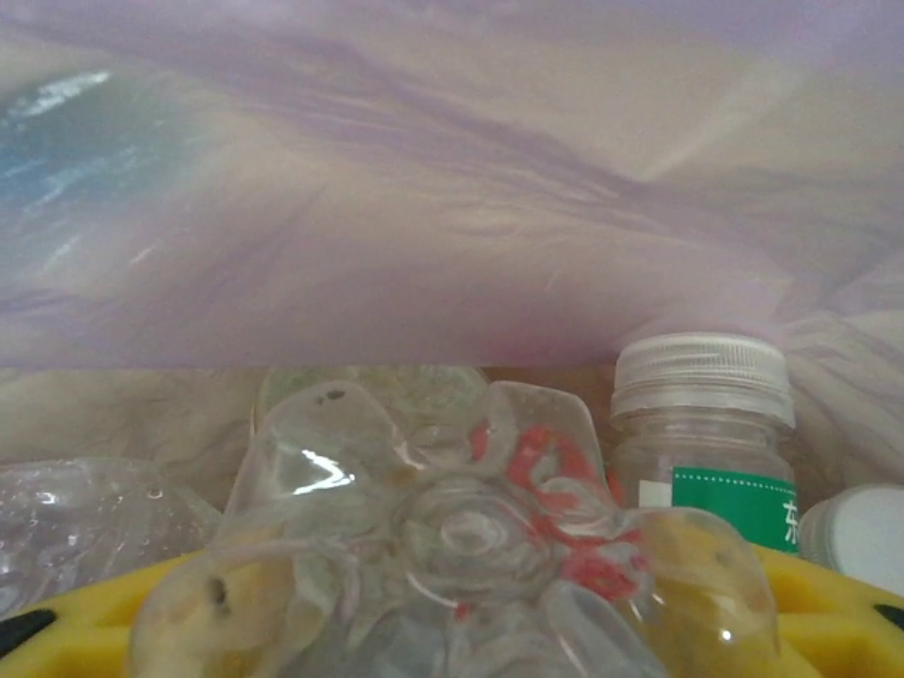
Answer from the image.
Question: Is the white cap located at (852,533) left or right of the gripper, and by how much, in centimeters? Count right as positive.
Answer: 8.6

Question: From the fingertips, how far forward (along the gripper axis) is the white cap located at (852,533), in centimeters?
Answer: 2.0

